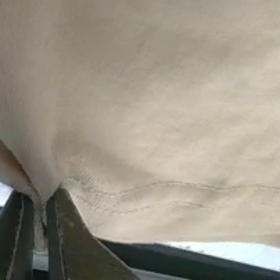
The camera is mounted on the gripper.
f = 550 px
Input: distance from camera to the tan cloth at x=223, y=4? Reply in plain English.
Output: Somewhere near 12.1 centimeters.
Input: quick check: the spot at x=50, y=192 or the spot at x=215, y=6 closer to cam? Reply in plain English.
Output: The spot at x=215, y=6, by the look of it.
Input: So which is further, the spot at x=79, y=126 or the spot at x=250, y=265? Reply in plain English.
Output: The more distant is the spot at x=250, y=265.
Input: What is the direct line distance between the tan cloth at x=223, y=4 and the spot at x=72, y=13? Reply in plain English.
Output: I'd say 3.3 centimeters.
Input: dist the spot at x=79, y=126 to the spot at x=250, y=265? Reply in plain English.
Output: Straight line: 11.0 centimeters.
